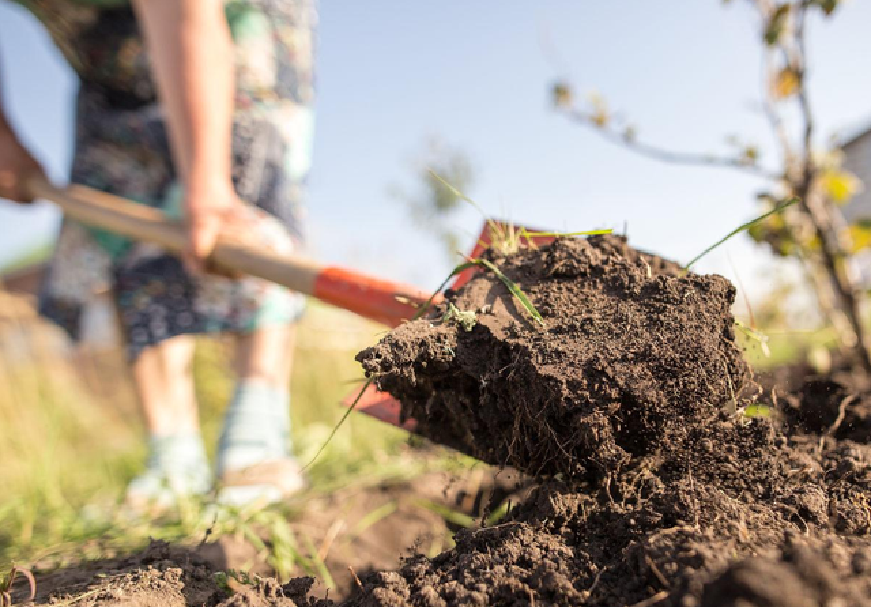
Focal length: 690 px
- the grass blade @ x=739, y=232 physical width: 0.4 centimeters
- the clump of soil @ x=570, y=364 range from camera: 49.0 centimeters
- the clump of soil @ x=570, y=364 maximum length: 26.3 centimeters
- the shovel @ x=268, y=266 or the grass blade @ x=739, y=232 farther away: the shovel
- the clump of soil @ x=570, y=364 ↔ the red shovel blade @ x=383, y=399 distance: 21.5 centimeters
